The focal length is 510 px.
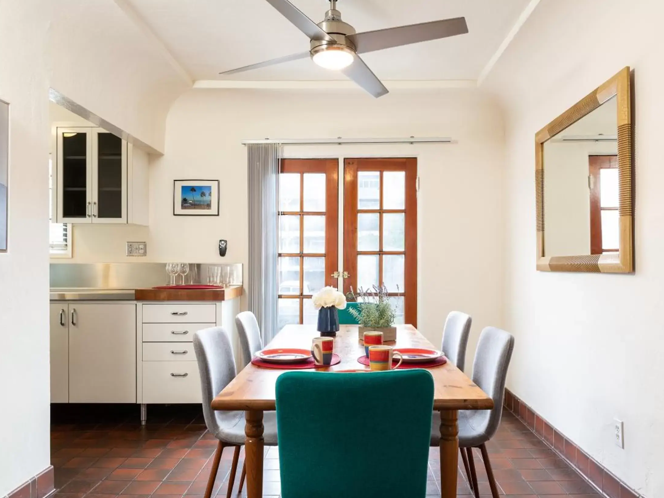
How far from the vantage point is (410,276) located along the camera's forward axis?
173 inches

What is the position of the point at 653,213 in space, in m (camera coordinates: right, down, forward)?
(1.36, -0.15, 2.13)

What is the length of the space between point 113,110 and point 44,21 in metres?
0.85

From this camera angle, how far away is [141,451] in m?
3.14

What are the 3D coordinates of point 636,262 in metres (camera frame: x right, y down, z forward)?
(1.36, 0.06, 2.24)

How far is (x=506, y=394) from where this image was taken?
413 centimetres

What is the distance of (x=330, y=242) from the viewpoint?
14.5 ft

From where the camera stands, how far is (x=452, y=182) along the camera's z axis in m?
4.32

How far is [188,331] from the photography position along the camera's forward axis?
3.75 meters

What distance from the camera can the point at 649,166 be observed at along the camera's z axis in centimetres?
216

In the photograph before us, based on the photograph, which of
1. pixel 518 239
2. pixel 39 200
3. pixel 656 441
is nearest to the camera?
pixel 656 441

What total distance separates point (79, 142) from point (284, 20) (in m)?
2.06

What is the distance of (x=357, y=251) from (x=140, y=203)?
182 cm

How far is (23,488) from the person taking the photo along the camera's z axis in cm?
237

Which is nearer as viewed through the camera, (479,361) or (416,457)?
(416,457)

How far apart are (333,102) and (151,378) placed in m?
2.60

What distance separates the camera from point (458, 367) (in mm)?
2691

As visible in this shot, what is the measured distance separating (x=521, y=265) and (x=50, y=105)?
3.78 meters

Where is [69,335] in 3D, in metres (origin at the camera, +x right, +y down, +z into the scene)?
(-1.87, 0.62, 3.73)

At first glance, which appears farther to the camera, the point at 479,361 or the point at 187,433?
the point at 187,433

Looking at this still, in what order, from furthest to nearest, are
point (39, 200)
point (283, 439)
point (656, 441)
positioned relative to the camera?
1. point (39, 200)
2. point (656, 441)
3. point (283, 439)

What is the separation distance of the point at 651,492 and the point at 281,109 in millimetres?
3646

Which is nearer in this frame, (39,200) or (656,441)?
(656,441)
